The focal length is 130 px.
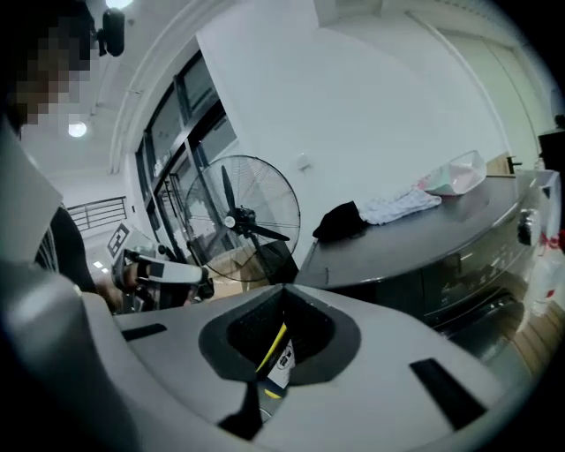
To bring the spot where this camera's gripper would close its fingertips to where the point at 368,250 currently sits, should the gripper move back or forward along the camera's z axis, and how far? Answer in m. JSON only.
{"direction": "forward", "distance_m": 0.123}

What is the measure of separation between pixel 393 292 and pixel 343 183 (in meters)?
0.819

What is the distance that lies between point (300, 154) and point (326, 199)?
367 millimetres

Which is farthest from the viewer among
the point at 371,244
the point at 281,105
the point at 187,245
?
the point at 187,245

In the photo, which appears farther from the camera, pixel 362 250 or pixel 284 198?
pixel 284 198

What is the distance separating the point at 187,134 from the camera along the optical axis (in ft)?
4.917

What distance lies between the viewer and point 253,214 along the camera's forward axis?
0.825 metres

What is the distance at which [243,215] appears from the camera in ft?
2.588

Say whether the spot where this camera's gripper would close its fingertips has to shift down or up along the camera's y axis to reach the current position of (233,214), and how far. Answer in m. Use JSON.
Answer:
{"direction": "up", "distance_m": 0.103}

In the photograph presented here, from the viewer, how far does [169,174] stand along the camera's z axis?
190.0 centimetres

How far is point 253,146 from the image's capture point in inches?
38.18

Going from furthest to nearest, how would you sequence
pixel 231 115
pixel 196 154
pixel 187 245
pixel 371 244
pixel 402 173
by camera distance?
pixel 187 245 → pixel 196 154 → pixel 231 115 → pixel 402 173 → pixel 371 244

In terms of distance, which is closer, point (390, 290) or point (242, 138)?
point (390, 290)

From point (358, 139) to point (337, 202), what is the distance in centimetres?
45.5

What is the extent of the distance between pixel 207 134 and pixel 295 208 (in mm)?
1883

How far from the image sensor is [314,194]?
920 mm

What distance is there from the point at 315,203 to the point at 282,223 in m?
0.308

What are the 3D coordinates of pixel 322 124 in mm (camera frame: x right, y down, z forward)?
(265, -670, 774)

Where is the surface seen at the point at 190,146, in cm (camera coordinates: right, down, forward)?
(-136.0, -109.9, 154.7)

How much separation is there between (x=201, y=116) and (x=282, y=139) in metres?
1.460

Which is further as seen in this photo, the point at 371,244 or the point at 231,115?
the point at 231,115

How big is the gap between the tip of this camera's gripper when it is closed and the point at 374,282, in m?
0.141

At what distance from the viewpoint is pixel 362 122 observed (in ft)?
2.241

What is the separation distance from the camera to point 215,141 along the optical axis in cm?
155.9

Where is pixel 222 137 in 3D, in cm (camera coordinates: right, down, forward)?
(-82.5, -113.9, 150.6)

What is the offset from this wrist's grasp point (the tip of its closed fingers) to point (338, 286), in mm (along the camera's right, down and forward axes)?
(89, 43, 74)

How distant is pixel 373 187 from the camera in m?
0.767
